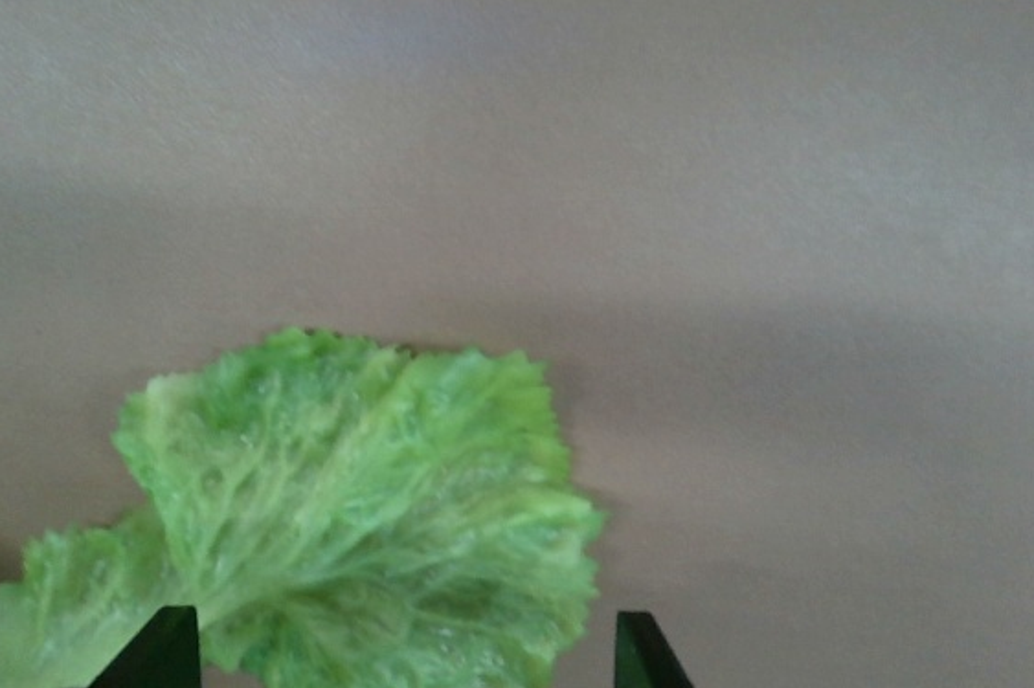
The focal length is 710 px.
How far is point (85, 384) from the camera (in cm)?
17.9
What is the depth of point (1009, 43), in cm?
15.9
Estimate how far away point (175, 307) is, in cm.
17.4
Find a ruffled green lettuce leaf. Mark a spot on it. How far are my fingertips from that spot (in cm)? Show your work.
Where the fingertips would meet: pixel (413, 626), depth ≈ 16.4 cm
Ruffled green lettuce leaf: pixel (366, 532), depth ≈ 16.7 cm
Ahead = object depth - fingertip depth = 16.7 - 16.4 = 0.3 cm
Right of the fingertips ≈ -1.1 cm
Down from the fingertips ≈ -2.1 cm
Total distance = √(ahead² + right² + down²) = √(0.3² + (-1.1)² + (-2.1)²) = 2.4 cm
